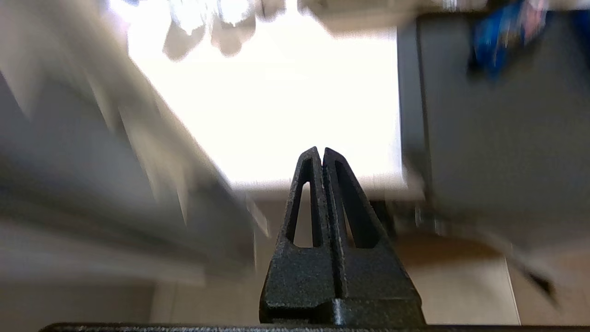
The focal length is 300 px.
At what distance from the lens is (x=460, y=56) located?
1.307 ft

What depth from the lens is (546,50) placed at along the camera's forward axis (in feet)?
1.273

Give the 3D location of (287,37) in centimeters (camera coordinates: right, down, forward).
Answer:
(-1.0, -19.6, 44.9)

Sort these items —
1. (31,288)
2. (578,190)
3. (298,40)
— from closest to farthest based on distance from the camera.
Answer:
1. (578,190)
2. (298,40)
3. (31,288)

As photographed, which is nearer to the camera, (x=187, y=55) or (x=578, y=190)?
(x=578, y=190)

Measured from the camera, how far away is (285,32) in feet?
1.488

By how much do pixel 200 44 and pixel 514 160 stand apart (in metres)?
0.459

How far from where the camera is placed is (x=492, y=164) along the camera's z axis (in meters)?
0.334

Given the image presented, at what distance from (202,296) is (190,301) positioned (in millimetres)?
47

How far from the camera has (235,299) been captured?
3.651 ft

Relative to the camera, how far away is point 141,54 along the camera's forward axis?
18.62 inches

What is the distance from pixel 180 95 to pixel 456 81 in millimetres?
377

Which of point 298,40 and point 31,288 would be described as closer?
point 298,40

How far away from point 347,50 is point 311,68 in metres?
0.059

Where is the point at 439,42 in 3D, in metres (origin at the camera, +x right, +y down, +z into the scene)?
(0.203, -0.174, 0.412)

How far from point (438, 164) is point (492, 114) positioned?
101 mm

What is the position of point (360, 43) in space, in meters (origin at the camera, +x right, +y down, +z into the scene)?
(0.096, -0.179, 0.427)

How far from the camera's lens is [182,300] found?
1.123 m

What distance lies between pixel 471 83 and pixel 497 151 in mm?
98

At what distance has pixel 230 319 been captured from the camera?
1089mm

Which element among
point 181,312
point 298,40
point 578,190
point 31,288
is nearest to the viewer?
point 578,190

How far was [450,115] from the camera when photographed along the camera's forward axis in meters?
0.365

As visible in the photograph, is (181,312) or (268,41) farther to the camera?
(181,312)
